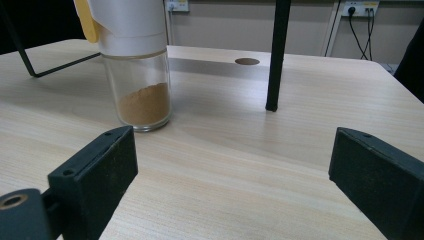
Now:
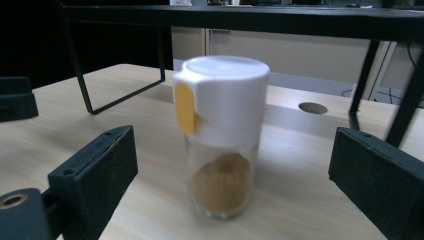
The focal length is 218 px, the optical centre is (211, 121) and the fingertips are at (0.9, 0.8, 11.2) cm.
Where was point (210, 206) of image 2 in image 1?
[135, 121]
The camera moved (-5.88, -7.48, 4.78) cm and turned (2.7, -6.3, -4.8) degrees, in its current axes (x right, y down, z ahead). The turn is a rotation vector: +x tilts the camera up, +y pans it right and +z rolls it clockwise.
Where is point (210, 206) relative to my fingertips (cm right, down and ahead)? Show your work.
Match in image 1: (135, 121)
Lens distortion: small
Corrected for the turn = (135, 121) rotated by (-2.7, 6.3, 4.8) degrees = (161, 126)
Shift in y = 126 - 206 = -80 px
Pixels from centre = 126 - 121 = 5 px
Depth = (focal length × move down - pixels from centre × move ahead) / shift = (218 × (-7.48) - 5 × 4.78) / (-80) = (-1630.64 - 23.9) / (-80) = -1654.54 / (-80) = 20.7 cm
Right of the camera = (x - centre x) × depth / focal length = (210 - 211) × 20.7 / 218 = -0.1 cm
Down from the camera = (y - centre y) × depth / focal length = (206 - 121) × 20.7 / 218 = 8.1 cm
From the fingertips = (right, down, depth) - fingertips = (-0.1, 8.1, 20.7) - (0.9, 0.8, 11.2) = (-1.0, 7.3, 9.5) cm
Between the fingers? no
